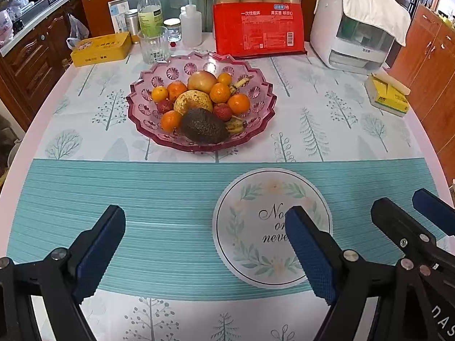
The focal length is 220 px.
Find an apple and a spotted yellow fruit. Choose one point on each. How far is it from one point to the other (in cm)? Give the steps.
Apple: pixel (202, 80), depth ≈ 42.1 cm
Spotted yellow fruit: pixel (192, 102), depth ≈ 39.4 cm
Offset in the image plane ≈ 5.2 cm
Depth offset = 42.1 - 39.4 = 2.7 cm
Straight-line distance = √(offset in the image plane² + depth offset²) = √(5.2² + 2.7²) = 5.9 cm
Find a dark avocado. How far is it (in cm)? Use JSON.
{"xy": [203, 126], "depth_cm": 34.7}
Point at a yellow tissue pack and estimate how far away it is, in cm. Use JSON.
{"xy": [388, 93], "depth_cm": 44.6}
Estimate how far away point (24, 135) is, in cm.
114.7
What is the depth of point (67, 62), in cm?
148.6
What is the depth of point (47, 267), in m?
0.060
